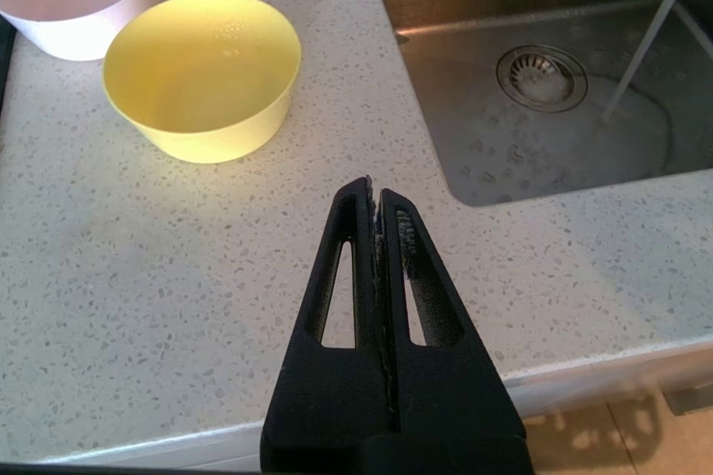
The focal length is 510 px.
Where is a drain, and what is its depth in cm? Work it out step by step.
Location: (540, 75)
Endpoints: (498, 79), (586, 79)
Apparent span = 586 - 498 = 88 px
True span ~ 11.2 cm
Depth = focal length * true span / apparent span = 510 * 11.2 / 88 = 64.9 cm
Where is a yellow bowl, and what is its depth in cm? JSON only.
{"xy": [204, 57], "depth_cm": 35.4}
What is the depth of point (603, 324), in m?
0.270
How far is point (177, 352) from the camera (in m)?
0.261
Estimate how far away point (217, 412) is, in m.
0.247
